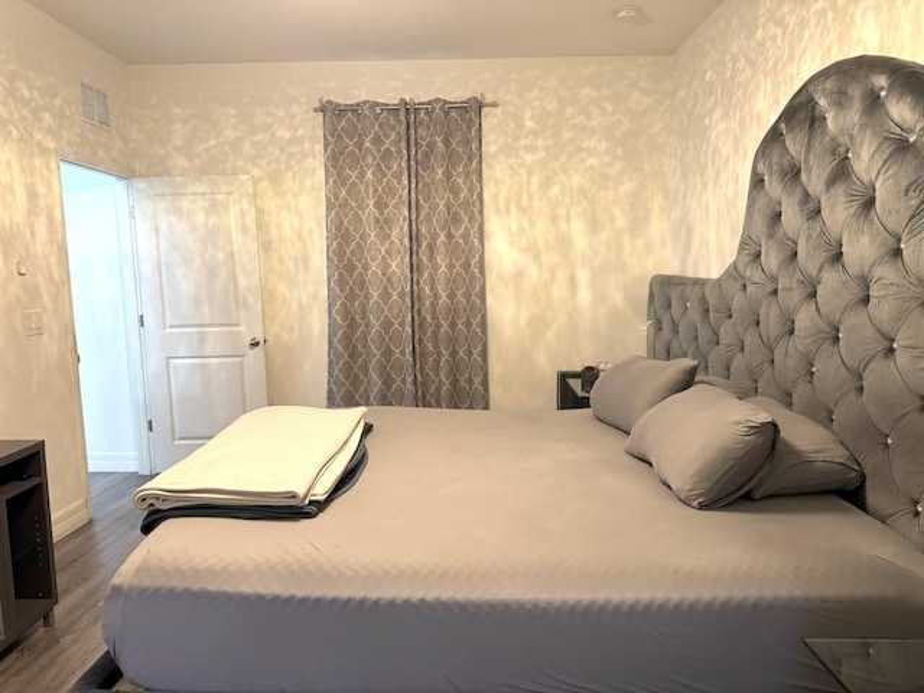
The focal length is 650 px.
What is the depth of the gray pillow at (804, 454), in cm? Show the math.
Edges: (755, 483), (861, 483)
Physical size: about 29.7 cm
Size in the image = 861 - 755 = 106 px
Depth = focal length * physical size / size in the image = 650 * 29.7 / 106 = 182.1 cm
